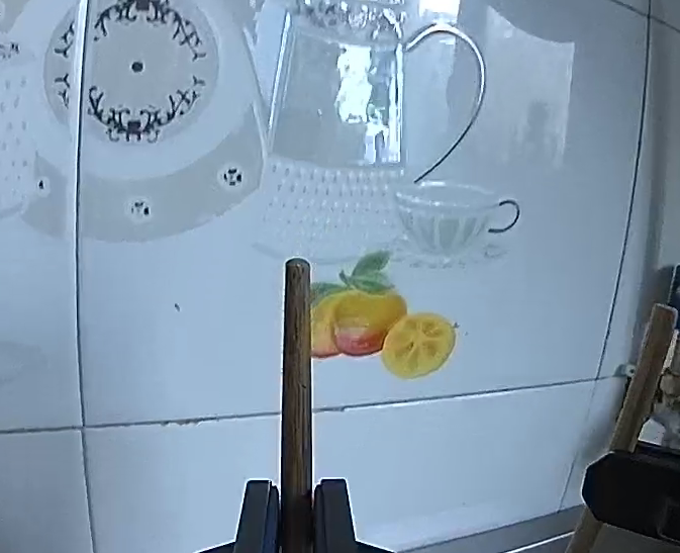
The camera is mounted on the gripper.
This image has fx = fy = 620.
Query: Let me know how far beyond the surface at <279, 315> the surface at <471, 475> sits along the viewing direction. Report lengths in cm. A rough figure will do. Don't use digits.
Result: Eight centimetres.
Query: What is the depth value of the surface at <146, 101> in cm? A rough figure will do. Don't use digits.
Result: Twenty-five centimetres.
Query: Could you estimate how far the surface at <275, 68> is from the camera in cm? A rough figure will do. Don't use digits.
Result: Twenty-seven centimetres.
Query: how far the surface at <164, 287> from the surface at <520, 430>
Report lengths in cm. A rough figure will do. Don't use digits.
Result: Twenty-five centimetres.
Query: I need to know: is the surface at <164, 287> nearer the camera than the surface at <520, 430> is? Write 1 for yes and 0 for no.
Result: 1
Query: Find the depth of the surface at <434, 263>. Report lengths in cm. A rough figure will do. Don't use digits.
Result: Thirty-three centimetres.
